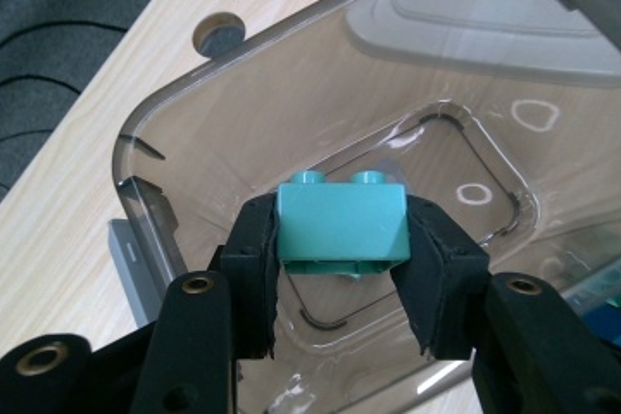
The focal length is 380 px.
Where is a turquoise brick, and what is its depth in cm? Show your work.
Pixel: (342, 232)
Edges: (280, 224), (406, 224)
Size in pixels = 406 − 280 = 126 px
True size ≈ 3.2 cm
Distance = focal length × true size / size in pixels = 380 × 3.2 / 126 = 9.7 cm
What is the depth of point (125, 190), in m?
0.163
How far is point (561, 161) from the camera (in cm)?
27.0
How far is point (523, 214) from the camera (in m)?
0.264
